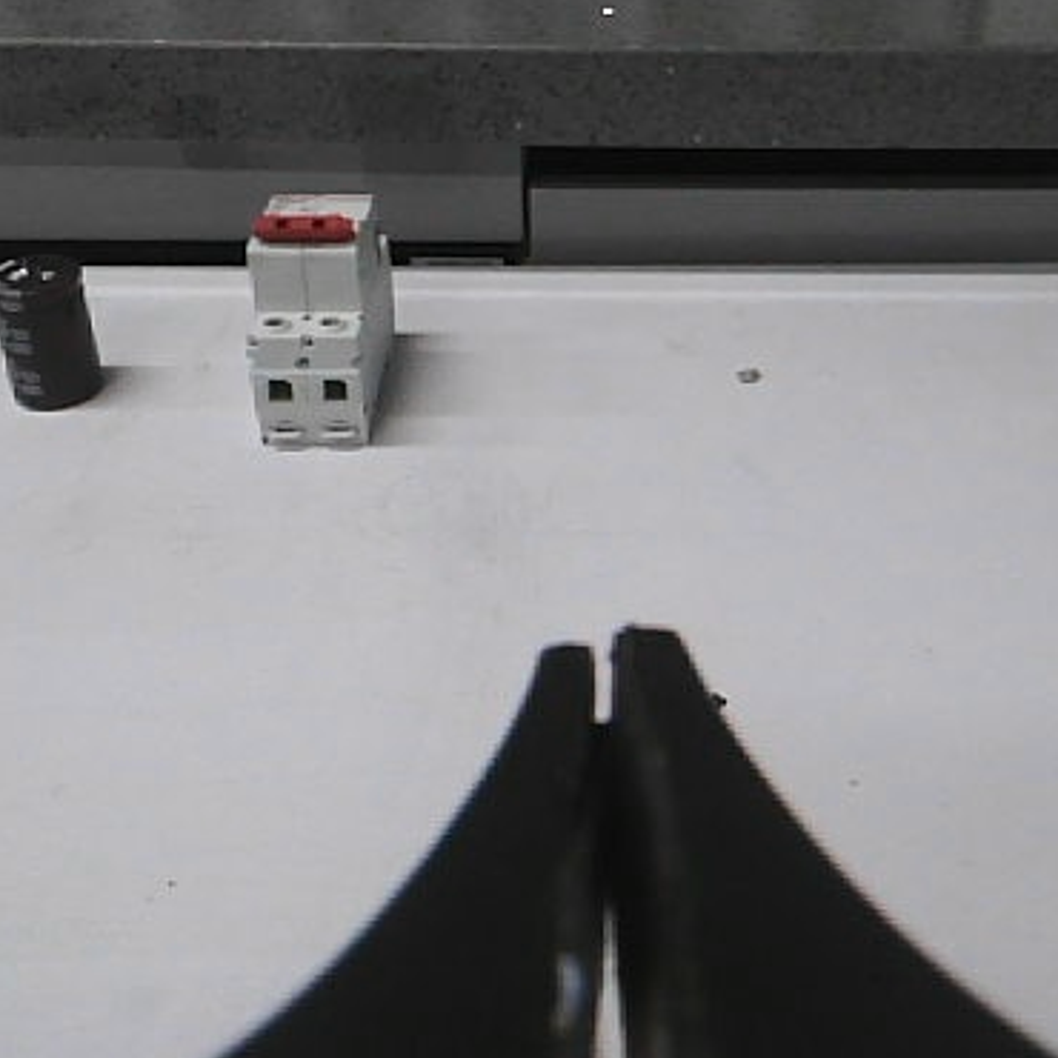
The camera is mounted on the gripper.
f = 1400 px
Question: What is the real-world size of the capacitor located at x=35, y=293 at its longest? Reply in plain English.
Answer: 5.3 centimetres, roughly.

